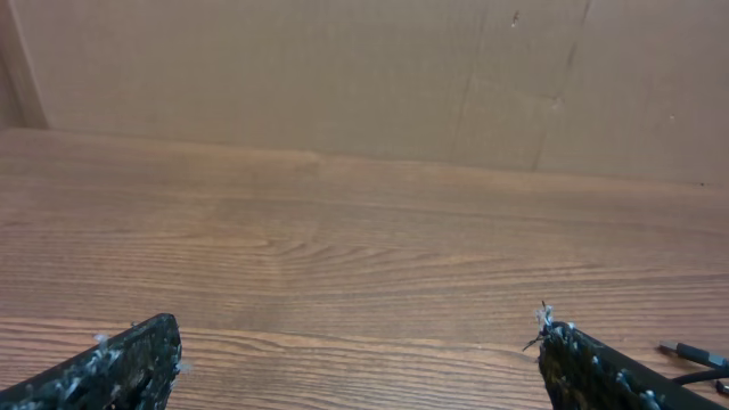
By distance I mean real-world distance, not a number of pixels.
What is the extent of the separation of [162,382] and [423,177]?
510 millimetres

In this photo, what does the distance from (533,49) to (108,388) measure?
2.035 feet

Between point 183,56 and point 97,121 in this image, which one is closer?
point 183,56

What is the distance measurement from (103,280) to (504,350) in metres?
0.355

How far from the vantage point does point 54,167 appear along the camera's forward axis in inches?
19.66

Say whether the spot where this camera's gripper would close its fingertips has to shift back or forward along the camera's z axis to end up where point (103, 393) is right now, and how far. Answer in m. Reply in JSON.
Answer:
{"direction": "back", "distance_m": 0.027}

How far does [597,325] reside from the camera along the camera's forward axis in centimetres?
33.4

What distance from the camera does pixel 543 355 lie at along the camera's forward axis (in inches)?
3.77

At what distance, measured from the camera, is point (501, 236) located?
0.447 metres

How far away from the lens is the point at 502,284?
0.372m

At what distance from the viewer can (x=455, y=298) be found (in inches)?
13.73

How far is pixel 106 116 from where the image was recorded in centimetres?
59.4

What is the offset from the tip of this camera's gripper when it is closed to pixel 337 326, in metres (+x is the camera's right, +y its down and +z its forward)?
(-0.022, 0.067, 0.214)

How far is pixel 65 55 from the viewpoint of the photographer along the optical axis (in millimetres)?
548

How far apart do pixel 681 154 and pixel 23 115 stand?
1096 mm

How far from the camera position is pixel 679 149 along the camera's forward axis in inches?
24.46

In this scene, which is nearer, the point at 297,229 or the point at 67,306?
the point at 67,306

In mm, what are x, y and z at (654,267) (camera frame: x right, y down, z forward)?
(329, 70, 417)

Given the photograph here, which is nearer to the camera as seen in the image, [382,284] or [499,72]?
[382,284]

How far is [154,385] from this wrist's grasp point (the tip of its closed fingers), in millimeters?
49

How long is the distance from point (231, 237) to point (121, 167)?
9.64 inches

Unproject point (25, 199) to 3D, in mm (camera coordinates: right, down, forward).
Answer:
(-399, -7, 430)

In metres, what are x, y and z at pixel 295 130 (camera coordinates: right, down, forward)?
(-0.115, -0.123, 0.605)

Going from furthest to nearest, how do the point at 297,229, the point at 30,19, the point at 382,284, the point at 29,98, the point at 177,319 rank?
the point at 29,98
the point at 30,19
the point at 297,229
the point at 382,284
the point at 177,319

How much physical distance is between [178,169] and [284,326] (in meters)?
0.335

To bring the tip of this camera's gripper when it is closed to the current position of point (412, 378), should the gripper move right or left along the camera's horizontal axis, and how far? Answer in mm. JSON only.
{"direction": "right", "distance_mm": 36}

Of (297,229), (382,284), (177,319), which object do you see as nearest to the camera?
(177,319)
